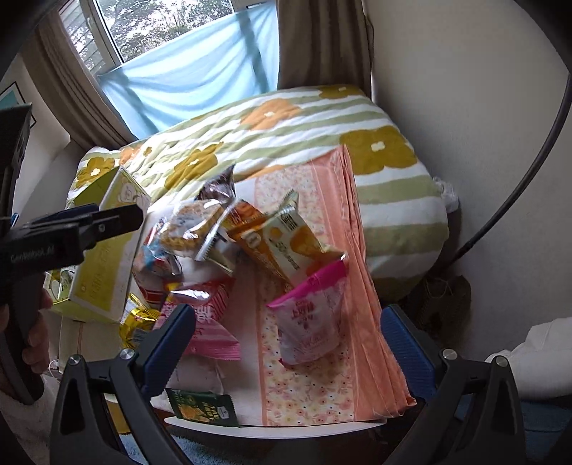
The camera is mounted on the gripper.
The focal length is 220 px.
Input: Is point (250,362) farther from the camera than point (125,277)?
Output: No.
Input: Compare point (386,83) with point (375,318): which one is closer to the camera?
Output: Point (375,318).
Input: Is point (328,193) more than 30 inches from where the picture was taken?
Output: No.
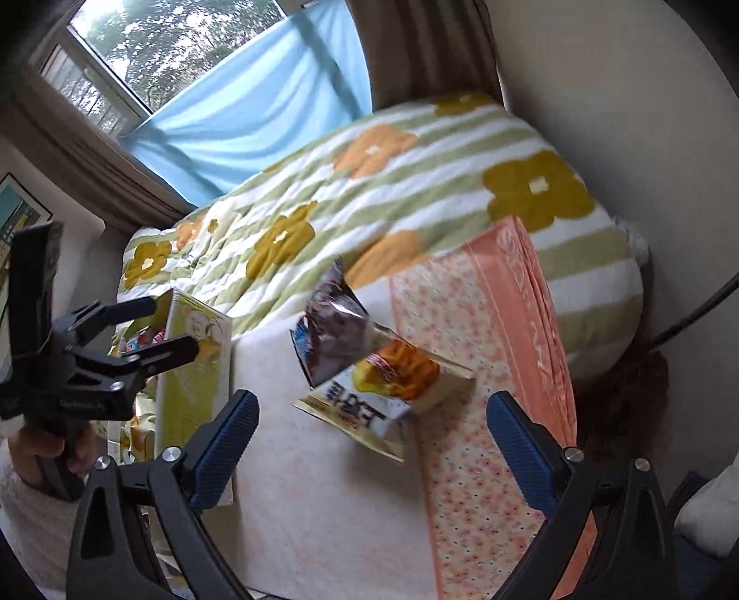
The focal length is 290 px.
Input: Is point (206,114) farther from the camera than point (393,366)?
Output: Yes.
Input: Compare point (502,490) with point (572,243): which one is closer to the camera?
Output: Point (502,490).
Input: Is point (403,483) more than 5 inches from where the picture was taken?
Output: Yes.
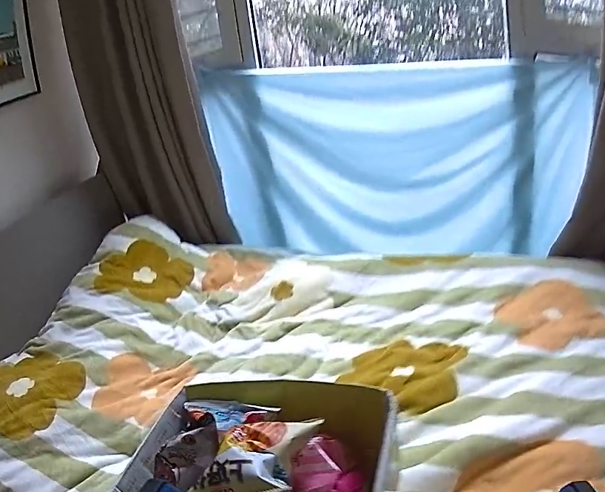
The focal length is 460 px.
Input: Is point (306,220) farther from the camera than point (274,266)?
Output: Yes.
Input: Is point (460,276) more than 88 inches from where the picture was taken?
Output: No.
